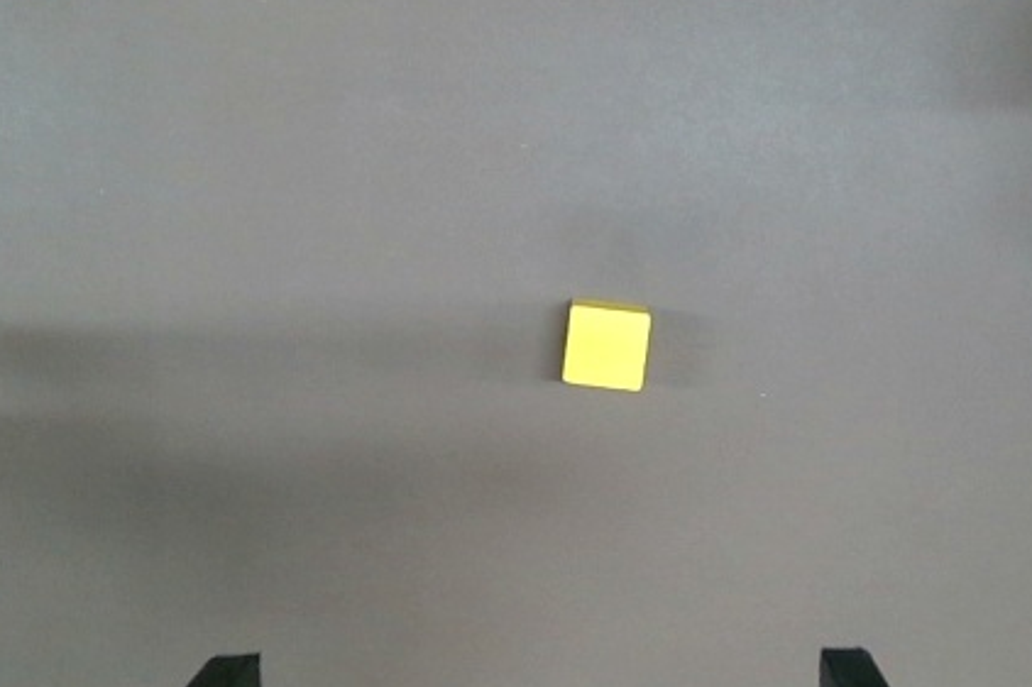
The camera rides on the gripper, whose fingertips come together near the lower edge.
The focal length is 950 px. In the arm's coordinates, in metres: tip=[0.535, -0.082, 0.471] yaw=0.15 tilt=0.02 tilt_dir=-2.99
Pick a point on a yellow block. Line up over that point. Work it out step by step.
Yellow block: pixel (607, 333)
Where the gripper would land: (597, 340)
Error right in the picture ≈ 0.007 m
Error up in the picture ≈ 0.004 m
Picture right, in the arm's axes = (cos(yaw), sin(yaw)) = (cos(0.15), sin(0.15)) = (0.989, 0.149)
Picture up, in the arm's axes = (-sin(yaw), cos(yaw)) = (-0.149, 0.989)
Move = error right × picture right + error up × picture up = 0.007 × (0.989, 0.149) + 0.004 × (-0.149, 0.989) = (0.006, 0.005) m
Target = tip + move = (0.535, -0.082) + (0.006, 0.005) = (0.541, -0.077) m
Length of the move = √(0.006² + 0.005²) = 0.008 m
Lined up before moving (within 0.02 m)? 0.008 < 0.02, so yes
